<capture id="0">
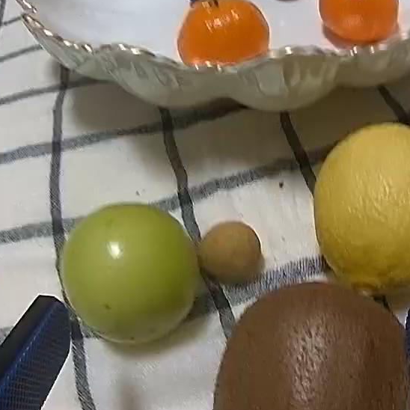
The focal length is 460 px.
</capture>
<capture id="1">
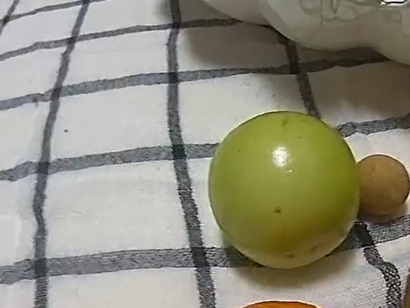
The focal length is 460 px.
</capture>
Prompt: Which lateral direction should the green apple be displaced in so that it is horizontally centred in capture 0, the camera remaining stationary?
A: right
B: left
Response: A

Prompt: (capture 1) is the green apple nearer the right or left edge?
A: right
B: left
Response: A

